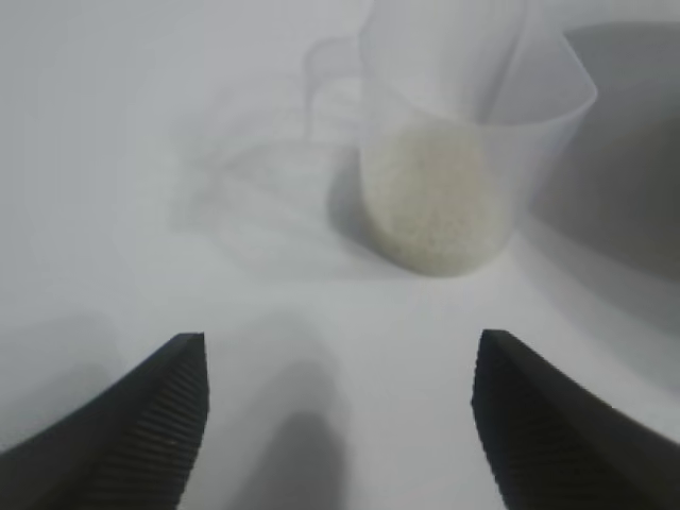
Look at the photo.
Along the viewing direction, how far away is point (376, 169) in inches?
7.5 in.
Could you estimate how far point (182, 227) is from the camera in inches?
8.7 in.
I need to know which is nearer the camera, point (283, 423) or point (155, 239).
Point (283, 423).
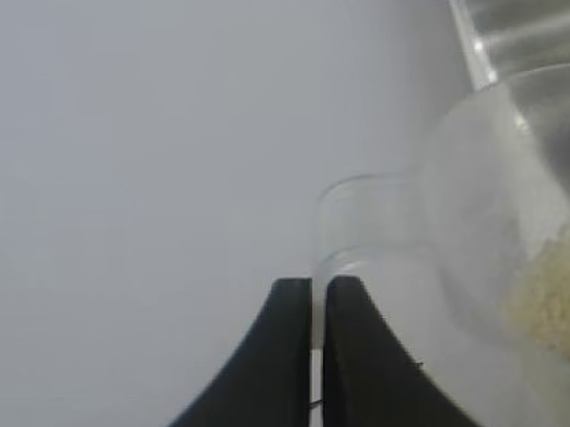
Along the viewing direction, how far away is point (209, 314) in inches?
16.7 in.
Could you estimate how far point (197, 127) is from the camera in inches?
16.9 in.
